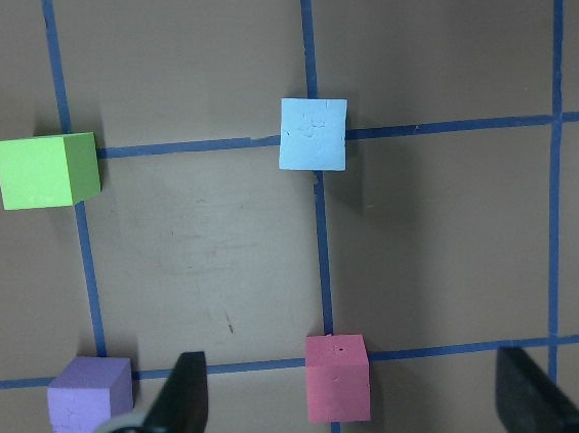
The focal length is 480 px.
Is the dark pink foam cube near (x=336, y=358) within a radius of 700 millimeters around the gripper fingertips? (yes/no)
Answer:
yes
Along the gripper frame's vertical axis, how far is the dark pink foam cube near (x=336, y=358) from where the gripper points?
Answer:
down: 141 millimeters
